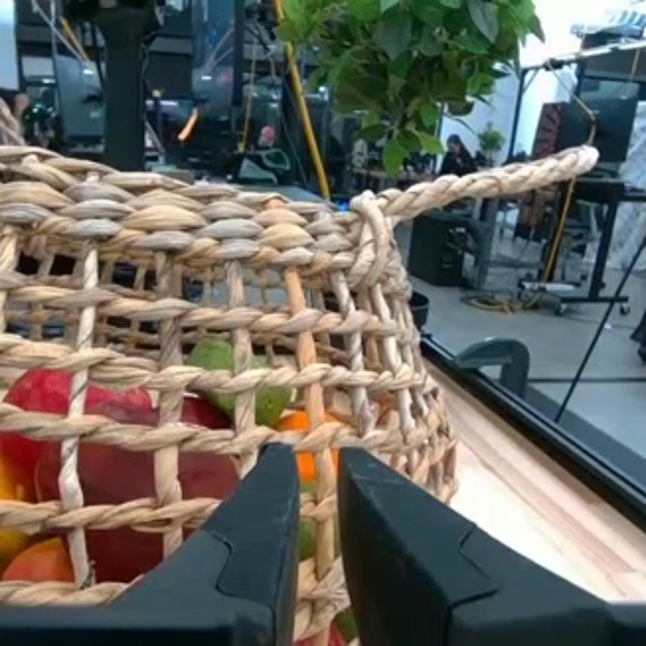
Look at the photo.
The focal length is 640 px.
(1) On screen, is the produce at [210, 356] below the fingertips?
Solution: No
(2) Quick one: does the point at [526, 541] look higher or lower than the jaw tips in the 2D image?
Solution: Lower
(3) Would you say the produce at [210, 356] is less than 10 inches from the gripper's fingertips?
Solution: Yes
